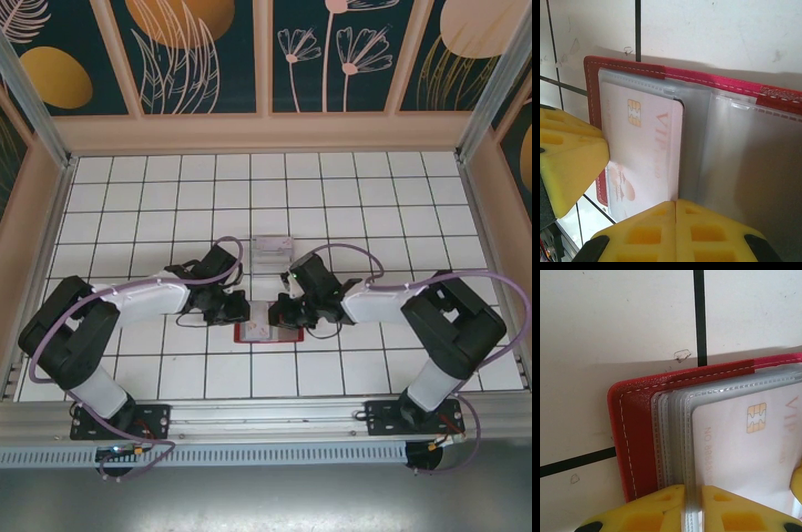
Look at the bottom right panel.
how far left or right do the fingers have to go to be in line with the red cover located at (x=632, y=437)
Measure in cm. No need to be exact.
Left 2 centimeters

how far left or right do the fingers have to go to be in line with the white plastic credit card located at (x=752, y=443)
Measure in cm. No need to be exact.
Right 2 centimeters

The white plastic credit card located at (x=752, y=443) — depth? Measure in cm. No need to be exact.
9 centimeters

